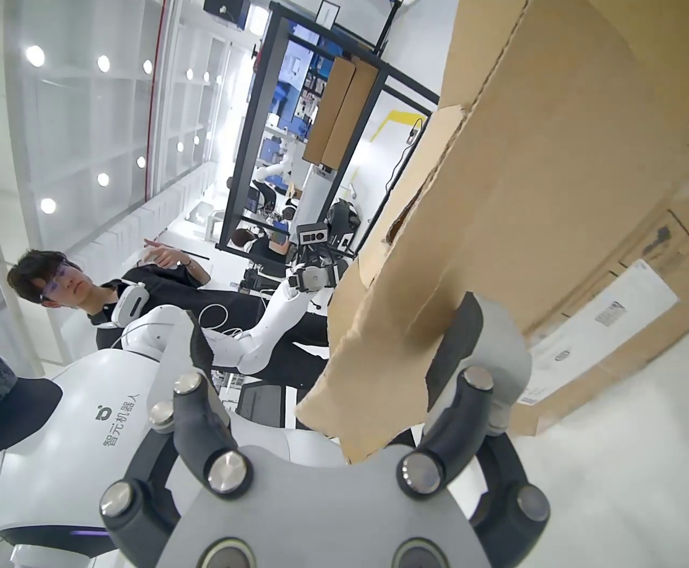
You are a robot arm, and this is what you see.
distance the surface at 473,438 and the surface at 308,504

0.041 metres

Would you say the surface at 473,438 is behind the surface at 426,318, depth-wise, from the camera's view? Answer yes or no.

no

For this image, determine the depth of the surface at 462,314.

0.093 metres

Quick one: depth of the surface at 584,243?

0.123 metres

